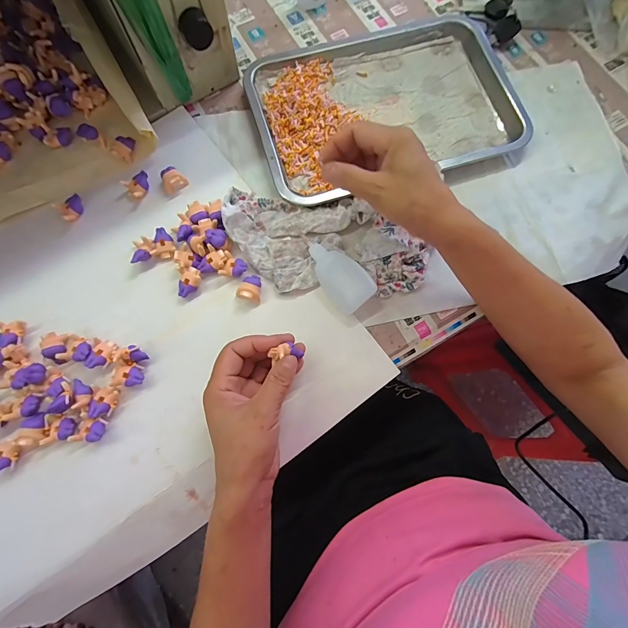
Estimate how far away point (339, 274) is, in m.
0.34
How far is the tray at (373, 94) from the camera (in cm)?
42.2
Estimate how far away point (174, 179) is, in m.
0.38
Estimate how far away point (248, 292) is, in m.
0.35
